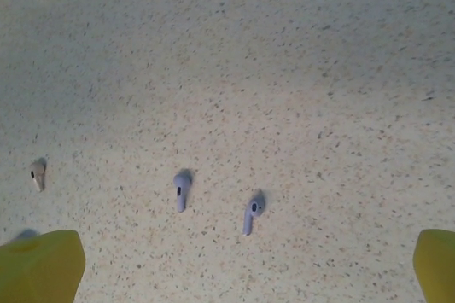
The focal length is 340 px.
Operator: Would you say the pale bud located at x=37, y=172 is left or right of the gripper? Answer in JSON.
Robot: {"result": "left"}
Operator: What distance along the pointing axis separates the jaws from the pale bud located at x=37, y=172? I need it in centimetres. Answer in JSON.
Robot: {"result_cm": 22.4}
